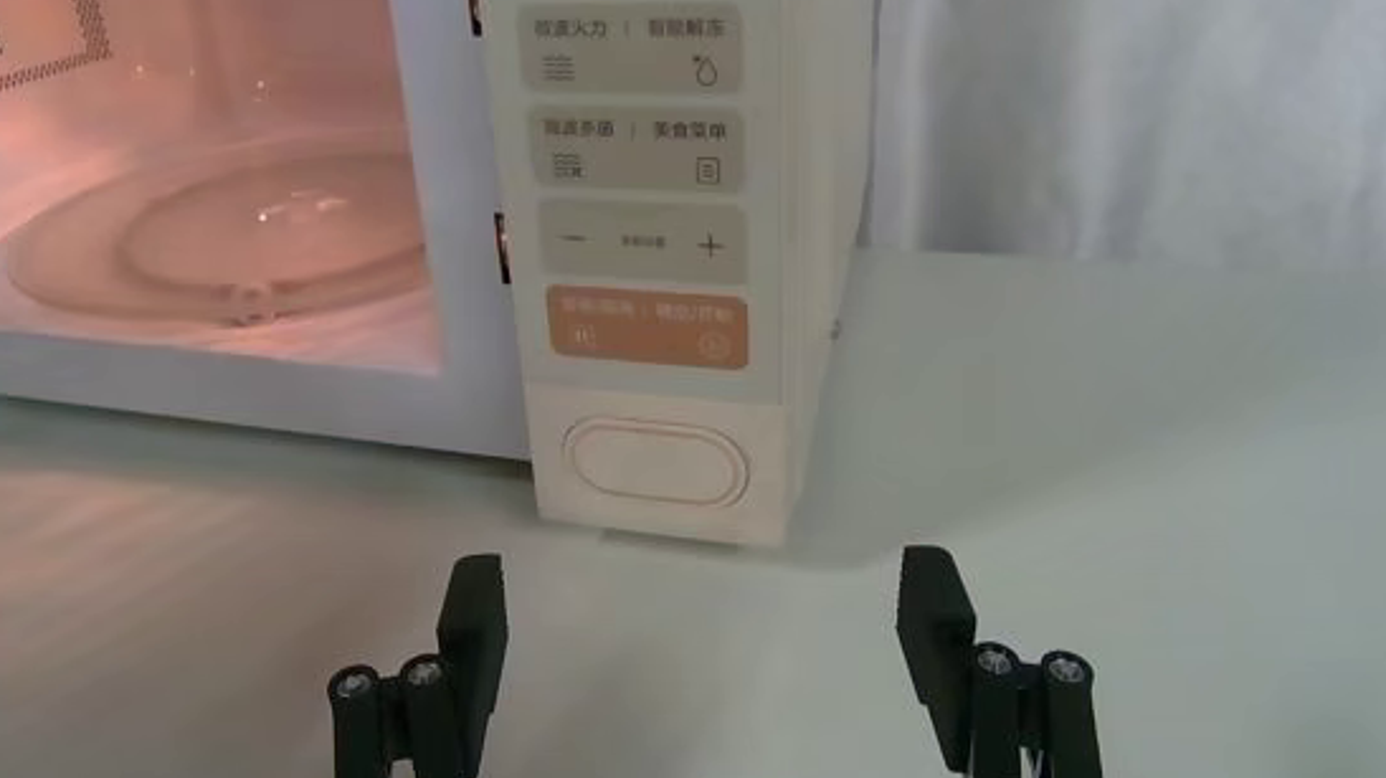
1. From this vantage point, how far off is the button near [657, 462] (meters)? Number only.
0.305
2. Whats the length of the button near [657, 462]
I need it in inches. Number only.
2.3
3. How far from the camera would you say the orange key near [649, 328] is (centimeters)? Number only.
28.5
